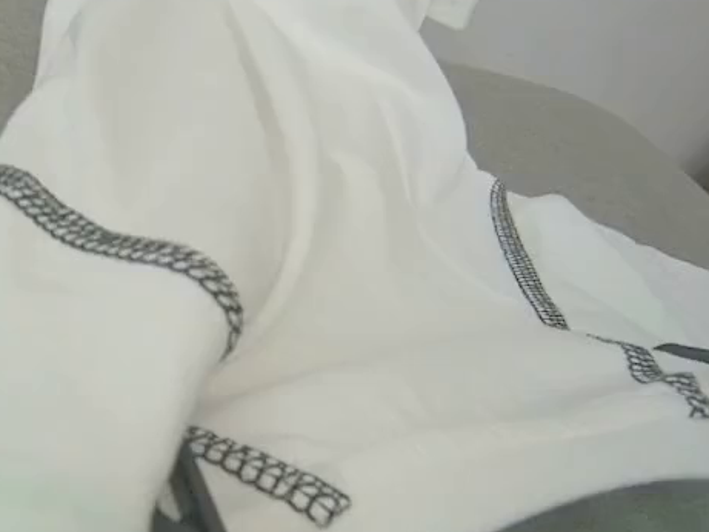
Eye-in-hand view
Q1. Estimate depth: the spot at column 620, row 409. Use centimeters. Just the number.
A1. 18.9

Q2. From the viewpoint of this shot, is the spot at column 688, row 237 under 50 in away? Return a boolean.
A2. true

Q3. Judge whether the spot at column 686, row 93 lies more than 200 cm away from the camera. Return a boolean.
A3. false

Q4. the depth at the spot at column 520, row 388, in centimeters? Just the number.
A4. 19.3

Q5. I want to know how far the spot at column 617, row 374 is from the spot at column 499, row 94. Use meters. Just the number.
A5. 0.385

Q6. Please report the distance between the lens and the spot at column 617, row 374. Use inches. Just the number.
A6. 8.5

